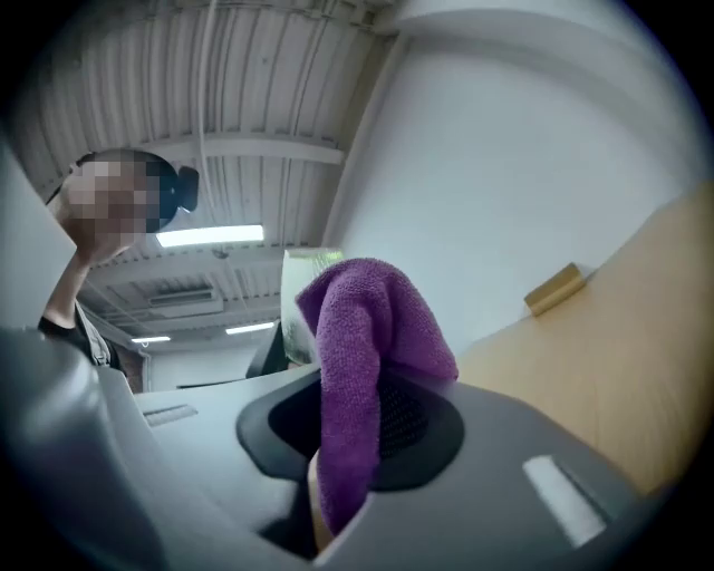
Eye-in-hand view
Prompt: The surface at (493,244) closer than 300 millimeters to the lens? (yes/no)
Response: No

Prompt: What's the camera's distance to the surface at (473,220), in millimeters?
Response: Looks like 684 millimeters.

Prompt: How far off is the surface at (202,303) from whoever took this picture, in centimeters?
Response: 246.9 centimeters.

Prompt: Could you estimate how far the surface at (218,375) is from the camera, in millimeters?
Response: Roughly 2855 millimeters.

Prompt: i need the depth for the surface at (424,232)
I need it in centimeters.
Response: Somewhere near 95.7 centimeters.

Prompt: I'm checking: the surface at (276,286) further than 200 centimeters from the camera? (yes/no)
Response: Yes

